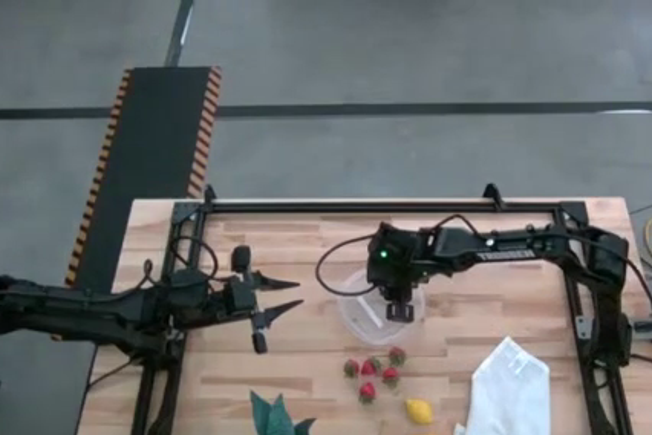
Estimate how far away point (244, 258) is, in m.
0.83
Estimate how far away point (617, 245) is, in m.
0.71
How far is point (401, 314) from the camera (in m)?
0.95
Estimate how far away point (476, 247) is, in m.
0.79
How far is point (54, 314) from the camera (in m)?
0.76
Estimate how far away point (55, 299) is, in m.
0.74
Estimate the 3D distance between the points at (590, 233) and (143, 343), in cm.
78.9
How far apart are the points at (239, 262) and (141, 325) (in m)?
0.18
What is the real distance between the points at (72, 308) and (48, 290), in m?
0.05
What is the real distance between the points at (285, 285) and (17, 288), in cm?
40.2
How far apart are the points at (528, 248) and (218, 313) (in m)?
0.51
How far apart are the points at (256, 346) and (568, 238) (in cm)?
51.8
